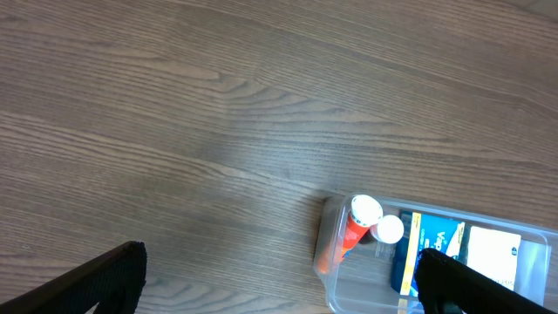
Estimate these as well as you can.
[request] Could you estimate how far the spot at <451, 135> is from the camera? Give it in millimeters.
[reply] 445 millimeters
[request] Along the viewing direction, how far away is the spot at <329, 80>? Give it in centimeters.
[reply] 41.8 centimeters
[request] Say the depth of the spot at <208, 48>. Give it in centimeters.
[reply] 39.3 centimeters
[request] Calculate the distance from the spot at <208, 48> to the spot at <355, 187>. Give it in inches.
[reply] 11.3 inches
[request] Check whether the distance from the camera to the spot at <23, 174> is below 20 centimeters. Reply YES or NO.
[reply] NO
